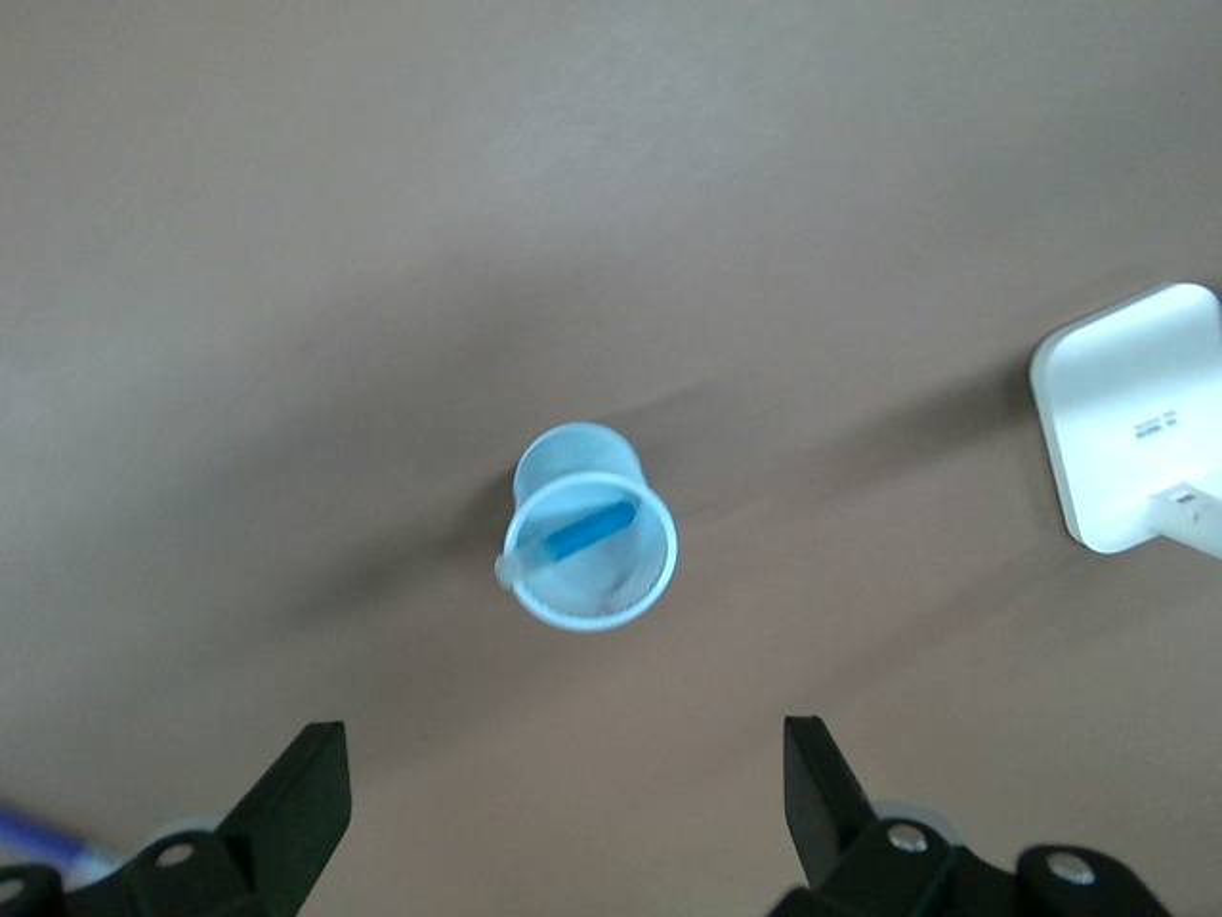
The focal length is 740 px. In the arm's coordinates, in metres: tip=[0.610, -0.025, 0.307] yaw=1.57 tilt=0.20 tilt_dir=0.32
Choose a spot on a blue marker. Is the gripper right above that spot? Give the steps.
Blue marker: at (569, 535)
Going straight down, the gripper lands at: (559, 406)
Error right in the picture ≈ 0.004 m
Error up in the picture ≈ -0.074 m
Picture right, in the arm's axes = (cos(yaw), sin(yaw)) = (cos(1.57), sin(1.57)) = (0.001, 1.000)
Picture up, in the arm's axes = (-sin(yaw), cos(yaw)) = (-1.000, 0.001)
Move = error right × picture right + error up × picture up = 0.004 × (0.001, 1.000) + (-0.074) × (-1.000, 0.001) = (0.074, 0.004) m
Target = tip + move = (0.610, -0.025) + (0.074, 0.004) = (0.684, -0.021) m
Length of the move = √(0.074² + 0.004²) = 0.074 m
Lined up (within 0.02 m)? 0.074 ≥ 0.02, so no
